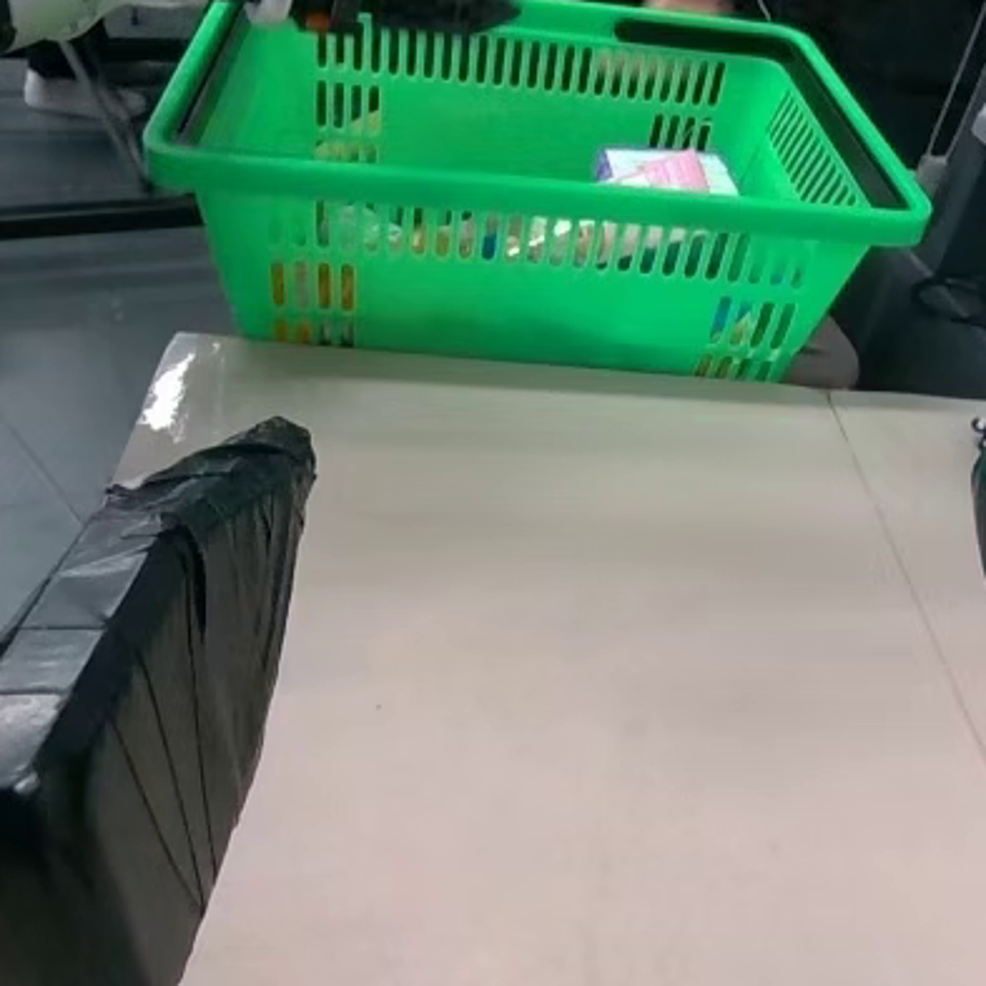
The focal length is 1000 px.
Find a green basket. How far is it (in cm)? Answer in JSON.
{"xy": [357, 252], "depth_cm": 53.7}
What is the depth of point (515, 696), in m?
0.401
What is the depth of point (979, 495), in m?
0.105
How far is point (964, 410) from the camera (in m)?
0.590
